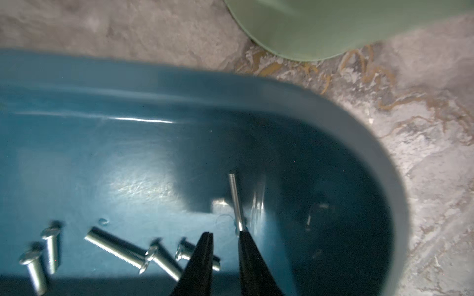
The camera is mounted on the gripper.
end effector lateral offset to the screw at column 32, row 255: Left: 12.6 centimetres
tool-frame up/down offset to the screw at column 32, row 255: Down: 1.9 centimetres
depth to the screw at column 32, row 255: 10.6 centimetres
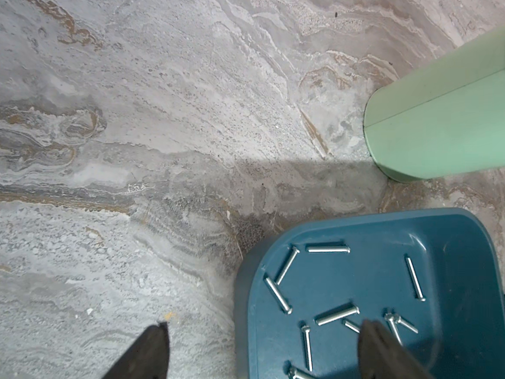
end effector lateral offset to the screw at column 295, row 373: Right: 2.5 centimetres
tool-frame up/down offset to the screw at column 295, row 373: Down: 15.0 centimetres
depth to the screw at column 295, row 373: 22.9 centimetres
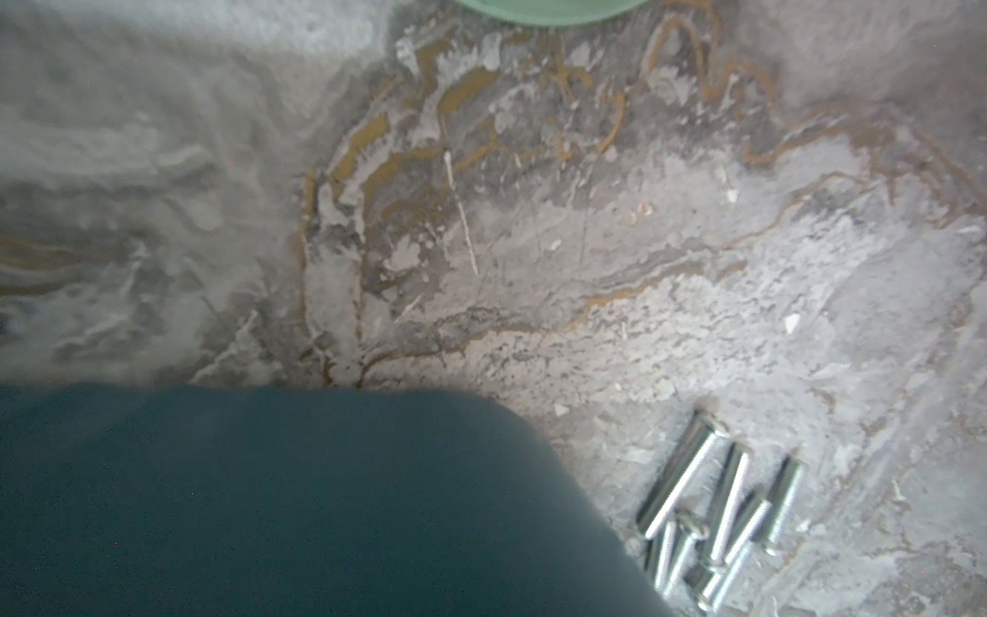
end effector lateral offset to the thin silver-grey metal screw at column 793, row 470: Right: 11.2 centimetres
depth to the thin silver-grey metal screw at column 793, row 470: 12.1 centimetres
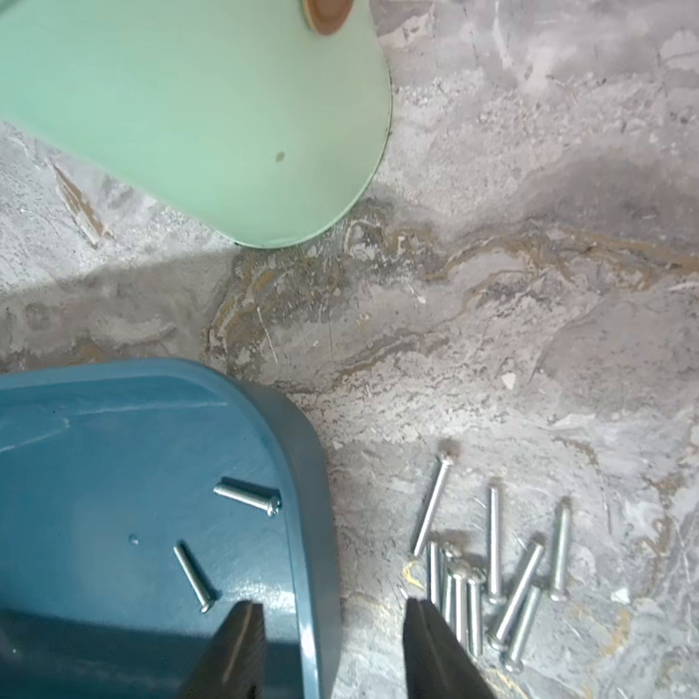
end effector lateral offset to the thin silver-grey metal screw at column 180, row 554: Left: 8.0 centimetres
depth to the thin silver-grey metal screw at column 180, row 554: 21.4 centimetres
